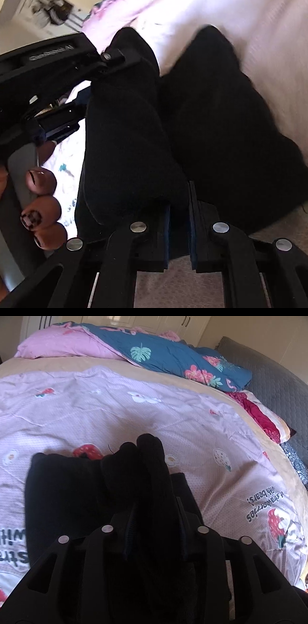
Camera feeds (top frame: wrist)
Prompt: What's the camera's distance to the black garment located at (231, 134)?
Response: about 13.6 centimeters

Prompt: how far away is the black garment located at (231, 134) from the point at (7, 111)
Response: about 14.6 centimeters

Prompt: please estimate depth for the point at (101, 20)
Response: about 96.4 centimeters

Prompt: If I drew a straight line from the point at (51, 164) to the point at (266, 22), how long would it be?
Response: about 77.9 centimeters

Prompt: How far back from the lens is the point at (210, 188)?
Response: about 13.0 centimeters

